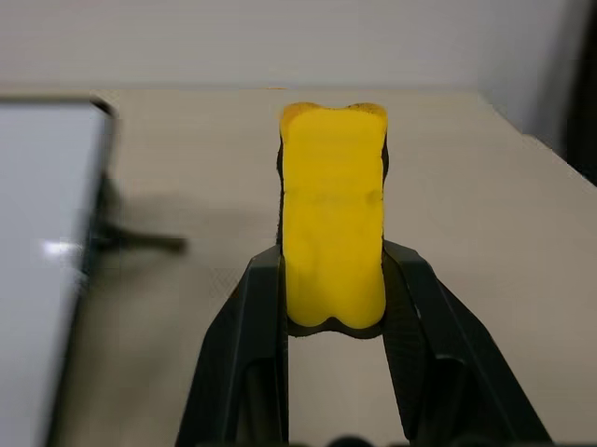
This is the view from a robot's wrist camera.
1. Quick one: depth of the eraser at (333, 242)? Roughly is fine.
I'd say 89 millimeters.
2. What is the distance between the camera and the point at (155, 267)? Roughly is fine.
Approximately 273 millimeters.
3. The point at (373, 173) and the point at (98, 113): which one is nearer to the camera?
The point at (373, 173) is closest.
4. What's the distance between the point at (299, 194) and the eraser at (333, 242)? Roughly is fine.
I'd say 15 millimeters.
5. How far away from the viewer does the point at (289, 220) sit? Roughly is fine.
Somewhere near 91 millimeters.
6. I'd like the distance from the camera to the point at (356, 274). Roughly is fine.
86 millimeters, roughly.
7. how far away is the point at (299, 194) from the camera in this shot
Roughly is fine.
About 93 millimeters.
